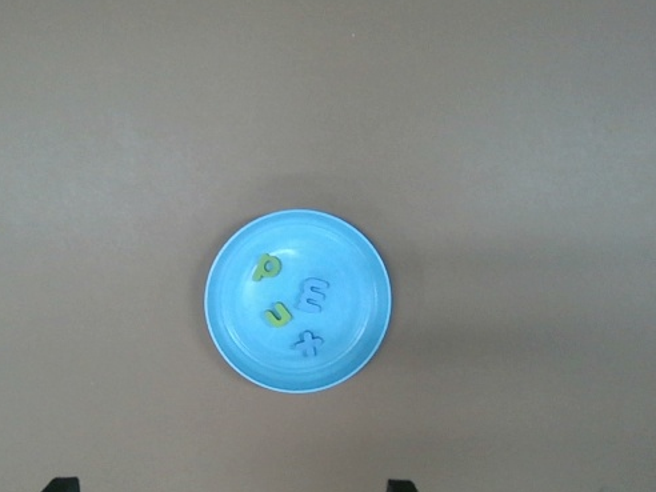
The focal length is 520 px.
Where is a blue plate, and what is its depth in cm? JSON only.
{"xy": [298, 291], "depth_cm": 57.4}
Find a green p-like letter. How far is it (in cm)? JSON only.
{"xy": [268, 267], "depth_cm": 56.9}
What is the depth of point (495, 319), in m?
0.584
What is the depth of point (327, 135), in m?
0.549
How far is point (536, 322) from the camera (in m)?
0.584
